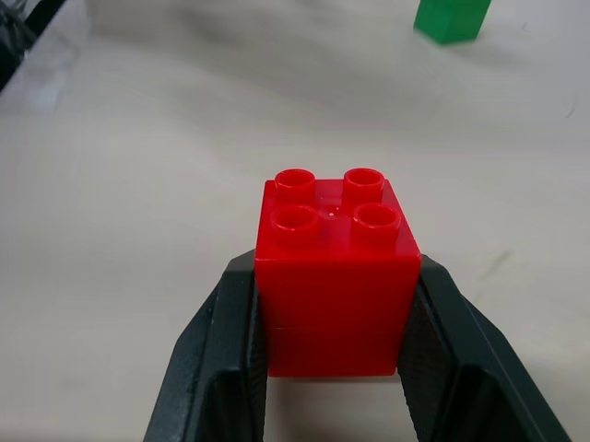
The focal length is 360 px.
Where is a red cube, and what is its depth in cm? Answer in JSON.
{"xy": [336, 267], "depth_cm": 6.7}
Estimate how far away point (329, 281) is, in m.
0.07
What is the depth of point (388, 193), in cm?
8.4
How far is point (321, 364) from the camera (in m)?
0.08
